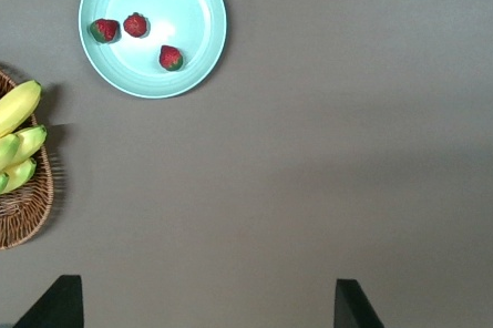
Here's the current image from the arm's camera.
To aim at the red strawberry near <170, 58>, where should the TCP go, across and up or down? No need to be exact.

Left by 8 cm and up by 14 cm.

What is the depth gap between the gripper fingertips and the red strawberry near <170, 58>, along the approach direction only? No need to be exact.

Around 42 cm.

